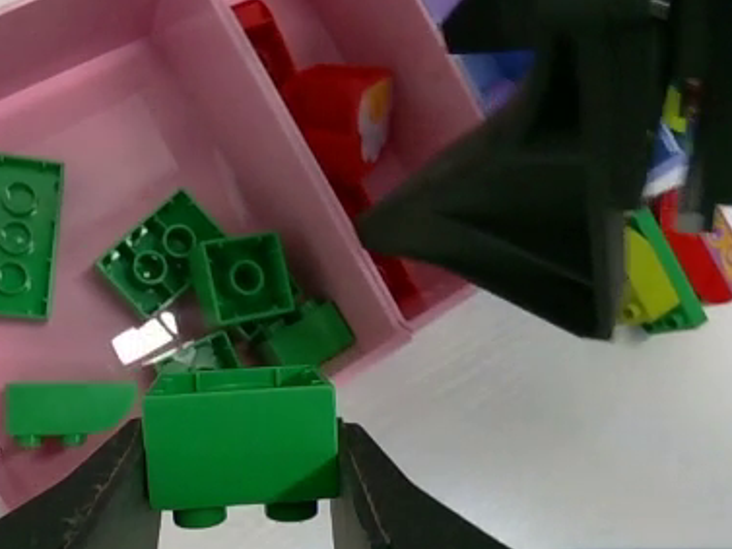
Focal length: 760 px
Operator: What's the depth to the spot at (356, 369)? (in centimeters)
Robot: 27.3 centimetres
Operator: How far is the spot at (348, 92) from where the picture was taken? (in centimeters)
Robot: 30.0 centimetres
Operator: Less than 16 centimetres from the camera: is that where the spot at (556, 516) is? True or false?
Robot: false
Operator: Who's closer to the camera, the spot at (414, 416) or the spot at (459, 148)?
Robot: the spot at (459, 148)
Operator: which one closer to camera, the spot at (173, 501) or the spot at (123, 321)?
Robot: the spot at (173, 501)
